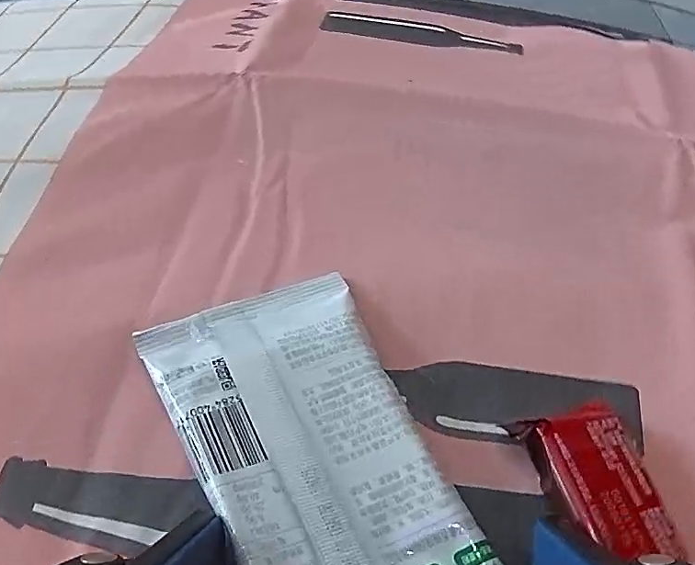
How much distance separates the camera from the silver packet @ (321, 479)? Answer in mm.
158 mm.
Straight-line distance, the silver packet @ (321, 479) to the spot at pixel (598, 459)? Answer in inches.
2.7 in.
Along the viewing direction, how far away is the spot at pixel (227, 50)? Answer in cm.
31.1 cm.
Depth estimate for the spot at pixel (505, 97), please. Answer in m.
0.292 m.
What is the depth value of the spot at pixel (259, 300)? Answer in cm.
20.0 cm.
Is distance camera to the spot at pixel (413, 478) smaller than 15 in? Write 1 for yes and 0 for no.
1
